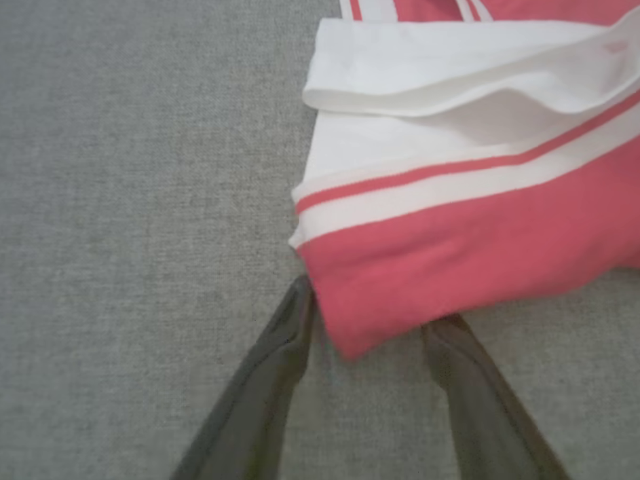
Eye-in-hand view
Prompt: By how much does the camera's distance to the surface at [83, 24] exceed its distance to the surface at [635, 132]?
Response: About 5.4cm.

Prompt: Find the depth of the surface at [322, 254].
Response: Estimated at 9.0cm.

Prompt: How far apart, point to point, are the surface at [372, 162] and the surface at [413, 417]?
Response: Approximately 7.7cm.

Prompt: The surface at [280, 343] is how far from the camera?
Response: About 7.9cm from the camera.

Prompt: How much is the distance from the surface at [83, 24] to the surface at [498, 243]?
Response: Somewhere around 18.2cm.

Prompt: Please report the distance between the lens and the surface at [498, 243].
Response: About 8.5cm from the camera.

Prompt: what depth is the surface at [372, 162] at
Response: Depth: 10.0cm.

